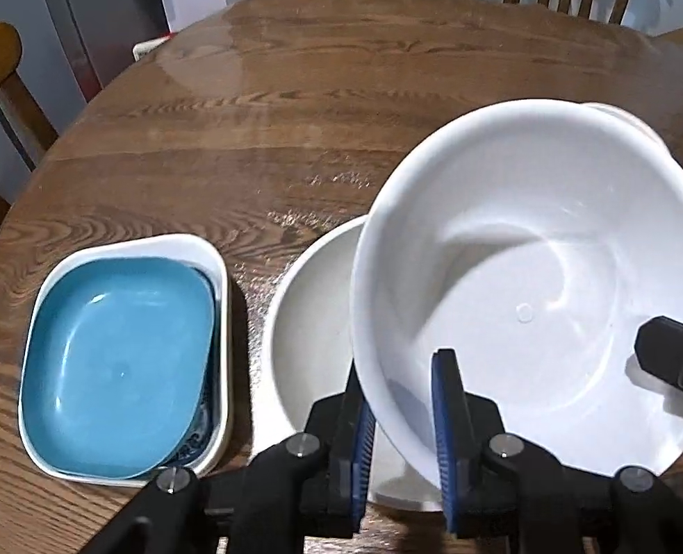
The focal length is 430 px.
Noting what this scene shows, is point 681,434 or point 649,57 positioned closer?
point 681,434

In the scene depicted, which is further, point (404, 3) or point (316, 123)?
point (404, 3)

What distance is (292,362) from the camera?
180mm

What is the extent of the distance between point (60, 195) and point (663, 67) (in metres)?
0.70

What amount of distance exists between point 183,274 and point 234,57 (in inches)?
11.40

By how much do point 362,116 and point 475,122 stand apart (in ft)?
0.81

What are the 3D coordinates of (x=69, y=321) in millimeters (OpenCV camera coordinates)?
(-176, 30, 233)

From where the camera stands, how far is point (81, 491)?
19.5 cm

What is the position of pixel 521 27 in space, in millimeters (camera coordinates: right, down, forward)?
(209, -305, 419)

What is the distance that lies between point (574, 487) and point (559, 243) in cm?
9.6

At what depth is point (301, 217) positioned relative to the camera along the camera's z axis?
0.28 m

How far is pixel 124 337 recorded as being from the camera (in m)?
0.23

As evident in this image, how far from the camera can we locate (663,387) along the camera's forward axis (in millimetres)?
105

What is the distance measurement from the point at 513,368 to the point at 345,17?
17.95 inches

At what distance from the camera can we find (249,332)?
0.798 feet

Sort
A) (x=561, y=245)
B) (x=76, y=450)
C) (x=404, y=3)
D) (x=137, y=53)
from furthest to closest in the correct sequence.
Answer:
(x=137, y=53) → (x=404, y=3) → (x=76, y=450) → (x=561, y=245)

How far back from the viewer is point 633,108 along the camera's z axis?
0.34 meters

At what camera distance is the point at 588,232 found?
0.430 ft

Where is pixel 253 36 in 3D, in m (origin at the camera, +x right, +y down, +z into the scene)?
(-0.111, -0.271, 0.426)

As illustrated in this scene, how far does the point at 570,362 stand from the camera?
0.13 m

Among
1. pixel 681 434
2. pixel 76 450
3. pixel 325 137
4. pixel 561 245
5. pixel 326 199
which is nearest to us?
pixel 681 434

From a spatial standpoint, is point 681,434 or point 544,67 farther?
point 544,67

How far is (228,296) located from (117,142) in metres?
0.23
